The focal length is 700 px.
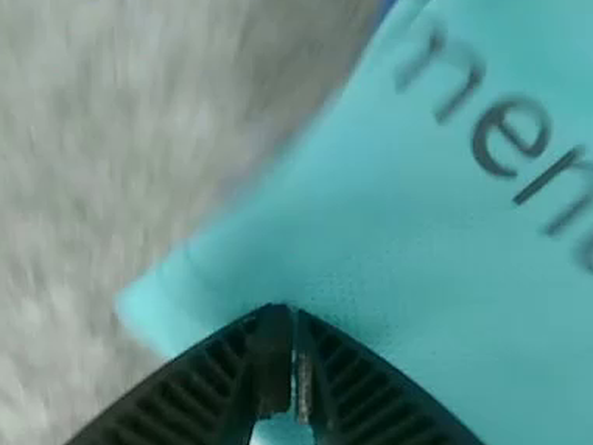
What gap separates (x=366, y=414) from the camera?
4.08 inches

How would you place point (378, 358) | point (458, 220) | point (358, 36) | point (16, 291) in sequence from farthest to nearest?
1. point (16, 291)
2. point (358, 36)
3. point (458, 220)
4. point (378, 358)

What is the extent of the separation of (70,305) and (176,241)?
0.112 feet

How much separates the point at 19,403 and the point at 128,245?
0.058 metres

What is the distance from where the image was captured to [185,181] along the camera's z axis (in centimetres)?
17.6

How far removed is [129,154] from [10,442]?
92 millimetres

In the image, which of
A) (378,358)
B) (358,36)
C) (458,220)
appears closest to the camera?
(378,358)

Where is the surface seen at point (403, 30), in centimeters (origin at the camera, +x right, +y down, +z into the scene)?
(2.1, -3.7, 13.5)

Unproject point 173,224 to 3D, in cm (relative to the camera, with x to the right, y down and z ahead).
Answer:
(-3.1, 0.1, 18.0)

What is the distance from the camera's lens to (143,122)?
0.174 metres

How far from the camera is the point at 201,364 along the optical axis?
0.116 meters

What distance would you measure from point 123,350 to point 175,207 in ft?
0.141

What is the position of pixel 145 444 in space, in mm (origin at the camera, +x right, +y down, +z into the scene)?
(-20, 29, 95)

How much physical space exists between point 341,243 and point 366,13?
5.8 centimetres

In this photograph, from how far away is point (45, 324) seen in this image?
191 millimetres

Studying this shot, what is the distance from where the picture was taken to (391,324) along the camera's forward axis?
0.139 m

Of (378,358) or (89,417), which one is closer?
(378,358)

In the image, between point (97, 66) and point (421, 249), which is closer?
point (421, 249)

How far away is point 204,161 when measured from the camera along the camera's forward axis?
0.175 meters

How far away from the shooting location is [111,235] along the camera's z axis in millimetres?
182

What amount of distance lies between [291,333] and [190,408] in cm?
2.7

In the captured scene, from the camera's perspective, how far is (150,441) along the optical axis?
0.097 meters
